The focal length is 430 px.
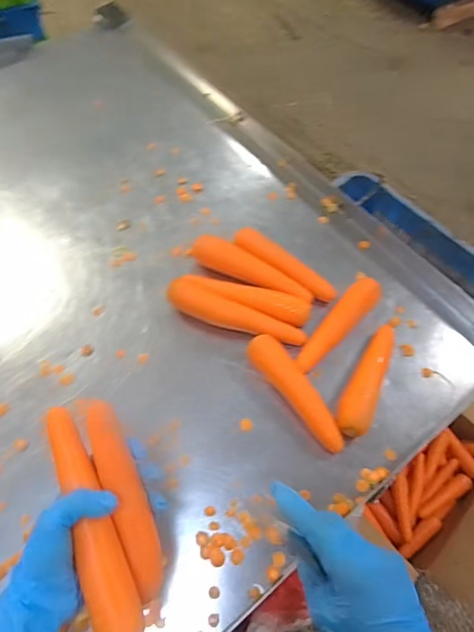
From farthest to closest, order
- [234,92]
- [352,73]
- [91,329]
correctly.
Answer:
[352,73] > [234,92] > [91,329]

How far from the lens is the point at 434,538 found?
113.0 cm

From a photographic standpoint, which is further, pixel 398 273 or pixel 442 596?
pixel 442 596

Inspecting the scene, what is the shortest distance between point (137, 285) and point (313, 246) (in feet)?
0.96

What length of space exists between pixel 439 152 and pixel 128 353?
6.133 ft

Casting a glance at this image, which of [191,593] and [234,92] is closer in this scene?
[191,593]

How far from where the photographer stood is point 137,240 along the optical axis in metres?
0.69

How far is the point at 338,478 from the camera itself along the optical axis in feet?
1.72

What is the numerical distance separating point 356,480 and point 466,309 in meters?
0.31

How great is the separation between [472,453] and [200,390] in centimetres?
97.9

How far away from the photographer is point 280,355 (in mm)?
568

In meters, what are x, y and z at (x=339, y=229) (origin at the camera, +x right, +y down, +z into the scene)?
(0.169, -0.144, 0.713)

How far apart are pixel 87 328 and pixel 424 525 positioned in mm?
1032

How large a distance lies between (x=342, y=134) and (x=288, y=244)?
5.434 feet

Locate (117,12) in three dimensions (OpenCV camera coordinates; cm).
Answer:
(-27.5, -69.5, 98.6)

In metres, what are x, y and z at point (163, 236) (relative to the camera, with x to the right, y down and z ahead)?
(-0.119, -0.129, 0.699)

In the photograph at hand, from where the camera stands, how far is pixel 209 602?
460mm

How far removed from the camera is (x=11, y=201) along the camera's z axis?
2.404 ft

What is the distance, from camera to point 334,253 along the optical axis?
70.6 centimetres

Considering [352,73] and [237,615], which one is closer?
[237,615]

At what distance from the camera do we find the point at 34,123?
82.8cm

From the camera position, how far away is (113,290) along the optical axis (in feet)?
2.15

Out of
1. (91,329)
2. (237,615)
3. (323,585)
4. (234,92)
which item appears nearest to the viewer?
(323,585)
